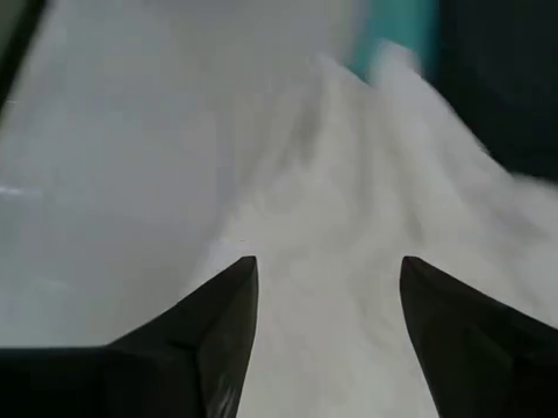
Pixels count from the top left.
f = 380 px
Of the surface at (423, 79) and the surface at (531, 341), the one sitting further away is the surface at (423, 79).
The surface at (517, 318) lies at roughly 68 mm from the camera.
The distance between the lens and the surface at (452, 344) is 77 mm.
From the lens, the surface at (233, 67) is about 317 mm away.
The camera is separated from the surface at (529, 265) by 279 mm.
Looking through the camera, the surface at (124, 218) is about 285 mm away.
